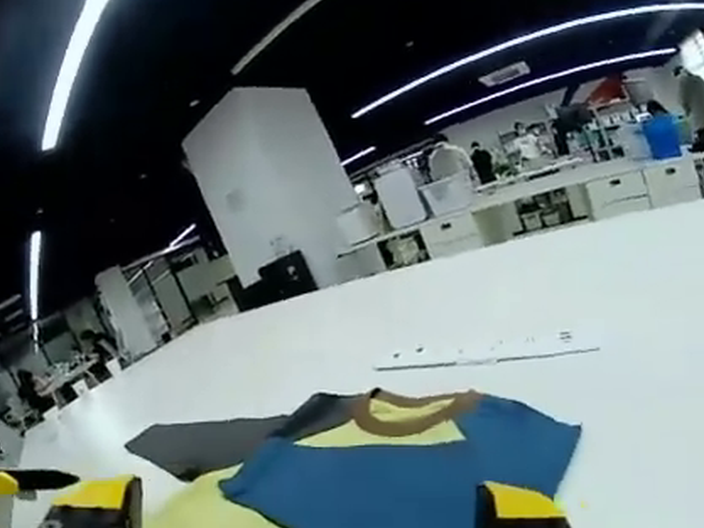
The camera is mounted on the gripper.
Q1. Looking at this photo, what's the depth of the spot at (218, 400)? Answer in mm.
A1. around 571 mm

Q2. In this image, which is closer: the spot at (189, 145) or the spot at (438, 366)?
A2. the spot at (438, 366)

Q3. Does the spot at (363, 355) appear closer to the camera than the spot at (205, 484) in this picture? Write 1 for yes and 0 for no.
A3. 0

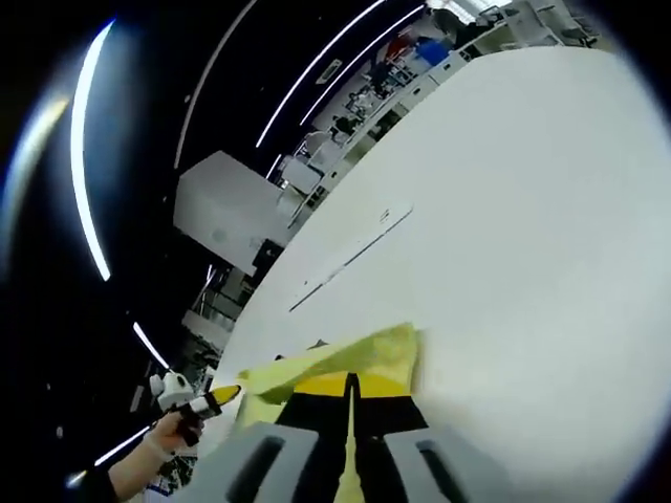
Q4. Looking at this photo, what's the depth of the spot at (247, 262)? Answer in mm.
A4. around 2938 mm

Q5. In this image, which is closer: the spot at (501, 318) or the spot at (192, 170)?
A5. the spot at (501, 318)

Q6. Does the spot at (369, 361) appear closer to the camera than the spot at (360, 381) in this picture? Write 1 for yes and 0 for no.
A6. 0

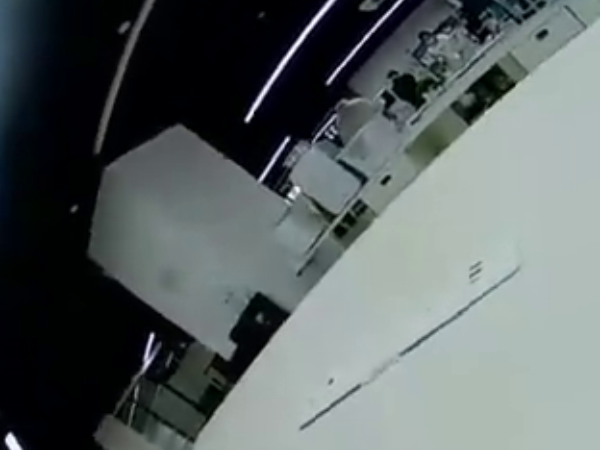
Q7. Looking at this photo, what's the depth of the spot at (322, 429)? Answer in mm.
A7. around 338 mm

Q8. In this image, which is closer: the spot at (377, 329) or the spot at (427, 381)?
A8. the spot at (427, 381)

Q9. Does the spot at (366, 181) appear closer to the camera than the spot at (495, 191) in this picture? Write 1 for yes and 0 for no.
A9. 0

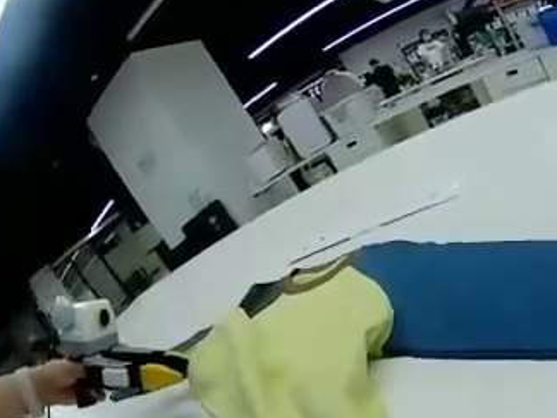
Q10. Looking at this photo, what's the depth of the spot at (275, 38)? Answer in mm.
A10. around 4747 mm

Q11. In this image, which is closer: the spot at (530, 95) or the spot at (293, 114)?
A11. the spot at (530, 95)

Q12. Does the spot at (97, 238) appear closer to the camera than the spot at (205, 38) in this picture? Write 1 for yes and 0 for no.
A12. 0

